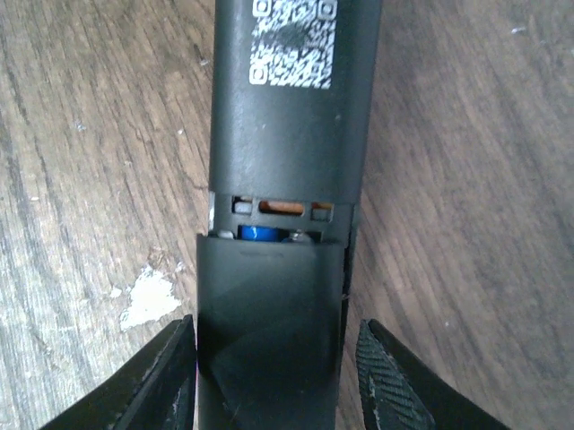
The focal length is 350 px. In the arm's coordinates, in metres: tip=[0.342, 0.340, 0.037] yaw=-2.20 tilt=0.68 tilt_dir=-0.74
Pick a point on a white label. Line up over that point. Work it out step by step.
White label: at (293, 31)
Spot straight below the gripper: (291, 341)
Offset right in the picture ≈ -0.002 m
Offset up in the picture ≈ 0.070 m
Picture right, in the arm's axes = (cos(yaw), sin(yaw)) = (cos(-2.20), sin(-2.20)) = (-0.589, -0.808)
Picture up, in the arm's axes = (-sin(yaw), cos(yaw)) = (0.808, -0.589)
Move = offset right × picture right + offset up × picture up = -0.002 × (-0.589, -0.808) + 0.070 × (0.808, -0.589) = (0.058, -0.040) m
Goal = tip + move = (0.342, 0.340) + (0.058, -0.040) = (0.400, 0.300) m
Distance to move = √(0.058² + (-0.040)²) = 0.070 m
Lined up to begin with (within 0.02 m)? 0.070 ≥ 0.02, so no
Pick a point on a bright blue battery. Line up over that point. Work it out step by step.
Bright blue battery: at (249, 232)
Spot straight below the gripper: (291, 341)
Offset right in the picture ≈ -0.011 m
Offset up in the picture ≈ 0.028 m
Picture right, in the arm's axes = (cos(yaw), sin(yaw)) = (cos(-2.20), sin(-2.20)) = (-0.589, -0.808)
Picture up, in the arm's axes = (-sin(yaw), cos(yaw)) = (0.808, -0.589)
Move = offset right × picture right + offset up × picture up = -0.011 × (-0.589, -0.808) + 0.028 × (0.808, -0.589) = (0.029, -0.008) m
Goal = tip + move = (0.342, 0.340) + (0.029, -0.008) = (0.371, 0.332) m
Distance to move = √(0.029² + (-0.008)²) = 0.030 m
Lined up to begin with (within 0.02 m)? 0.030 ≥ 0.02, so no
